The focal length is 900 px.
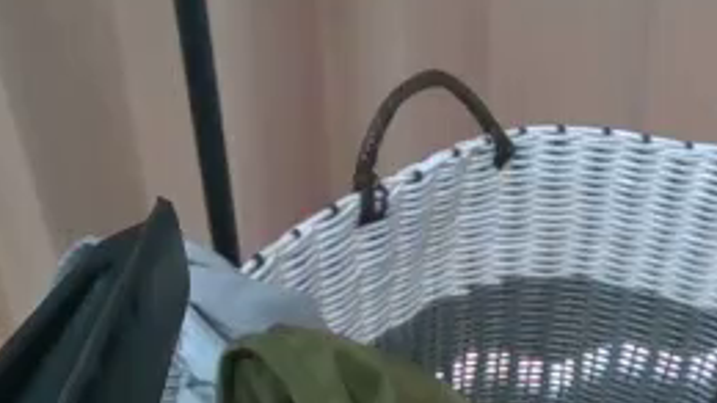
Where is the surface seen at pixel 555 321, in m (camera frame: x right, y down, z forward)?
(0.189, 0.114, 0.842)

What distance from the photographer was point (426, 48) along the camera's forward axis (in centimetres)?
97.6

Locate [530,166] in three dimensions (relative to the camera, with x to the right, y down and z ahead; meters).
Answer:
(0.152, -0.030, 0.785)

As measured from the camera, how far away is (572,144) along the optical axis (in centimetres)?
76.6

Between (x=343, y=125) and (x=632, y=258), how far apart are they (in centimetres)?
36.2

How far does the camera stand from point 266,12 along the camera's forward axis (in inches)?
36.51

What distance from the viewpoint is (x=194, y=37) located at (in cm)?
75.0

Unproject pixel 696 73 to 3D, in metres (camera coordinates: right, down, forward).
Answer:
(0.391, -0.148, 1.023)

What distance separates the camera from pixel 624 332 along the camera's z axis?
32.28 inches

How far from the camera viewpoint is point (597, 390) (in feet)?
2.780

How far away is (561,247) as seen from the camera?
32.26 inches

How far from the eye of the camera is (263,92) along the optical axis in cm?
97.6

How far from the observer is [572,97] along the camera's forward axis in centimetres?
102.2

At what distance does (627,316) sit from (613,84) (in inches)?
12.41

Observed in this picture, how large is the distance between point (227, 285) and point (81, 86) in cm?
48.6
